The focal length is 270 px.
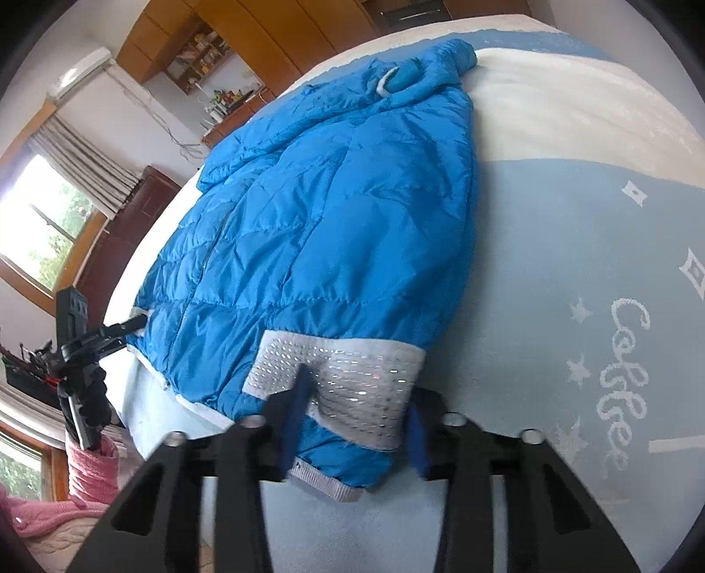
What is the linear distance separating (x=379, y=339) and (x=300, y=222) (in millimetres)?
110

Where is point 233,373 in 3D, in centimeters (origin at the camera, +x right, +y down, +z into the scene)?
(-7.3, 4.5, 15.2)

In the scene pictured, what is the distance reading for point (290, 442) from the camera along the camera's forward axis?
77 mm

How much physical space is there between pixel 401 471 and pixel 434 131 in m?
0.21

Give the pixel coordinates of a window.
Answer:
[39,220]

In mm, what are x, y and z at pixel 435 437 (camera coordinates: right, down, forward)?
(25, 42, 73)

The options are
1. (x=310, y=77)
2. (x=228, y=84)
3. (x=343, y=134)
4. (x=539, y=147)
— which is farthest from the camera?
(x=228, y=84)

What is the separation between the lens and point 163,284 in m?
0.29

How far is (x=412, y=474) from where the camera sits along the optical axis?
0.316 ft

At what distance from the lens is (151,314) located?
0.897 ft

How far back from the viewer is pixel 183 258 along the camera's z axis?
27.6 cm

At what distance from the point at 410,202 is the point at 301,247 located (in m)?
0.07

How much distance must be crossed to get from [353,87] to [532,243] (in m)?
0.28

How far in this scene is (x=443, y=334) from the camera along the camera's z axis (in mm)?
121

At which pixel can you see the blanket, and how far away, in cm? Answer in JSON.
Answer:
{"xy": [550, 264], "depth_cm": 10.4}

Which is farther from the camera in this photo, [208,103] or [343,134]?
[208,103]

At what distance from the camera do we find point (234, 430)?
2.80 inches

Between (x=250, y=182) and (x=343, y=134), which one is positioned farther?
(x=250, y=182)

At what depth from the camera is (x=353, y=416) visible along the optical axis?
99 millimetres
